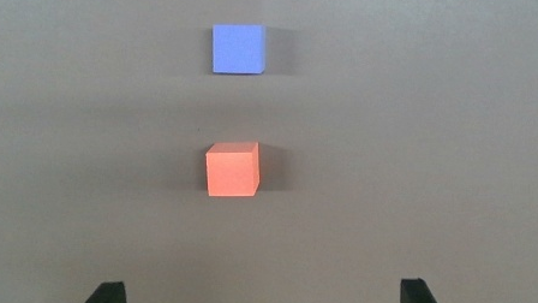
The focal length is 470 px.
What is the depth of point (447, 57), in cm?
63.0
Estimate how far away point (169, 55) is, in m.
0.655
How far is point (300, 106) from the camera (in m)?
0.656
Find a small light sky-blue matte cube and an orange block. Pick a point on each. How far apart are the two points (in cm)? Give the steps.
Small light sky-blue matte cube: pixel (237, 43), depth: about 58.3 cm
Orange block: pixel (232, 161), depth: about 61.6 cm
Gap across the image: about 15.1 cm
Depth gap = 61.6 - 58.3 = 3.3 cm
Straight-line distance = sqrt(gap across the image^2 + depth gap^2) = sqrt(15.1^2 + 3.3^2) = 15.5 cm
